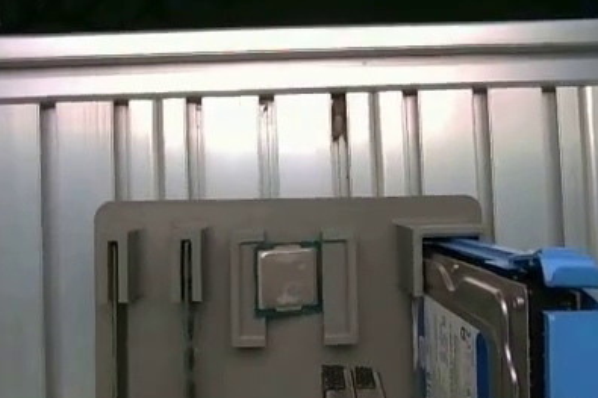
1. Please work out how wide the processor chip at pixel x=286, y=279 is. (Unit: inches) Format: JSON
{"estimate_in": 1.2}
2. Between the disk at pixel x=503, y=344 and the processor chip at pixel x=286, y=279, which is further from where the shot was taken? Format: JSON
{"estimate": "processor chip"}
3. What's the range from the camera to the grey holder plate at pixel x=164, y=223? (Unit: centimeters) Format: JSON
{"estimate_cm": 31.7}
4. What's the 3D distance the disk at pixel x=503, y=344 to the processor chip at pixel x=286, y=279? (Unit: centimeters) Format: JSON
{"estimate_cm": 14.1}
